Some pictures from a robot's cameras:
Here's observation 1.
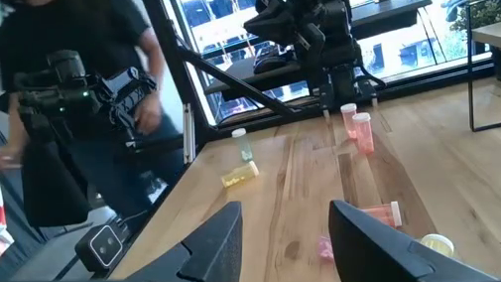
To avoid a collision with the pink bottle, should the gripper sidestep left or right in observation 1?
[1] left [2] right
[1] left
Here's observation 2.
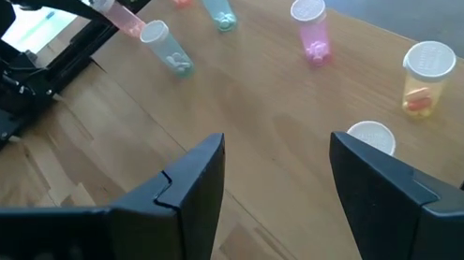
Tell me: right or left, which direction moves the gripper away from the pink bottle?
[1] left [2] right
[1] left
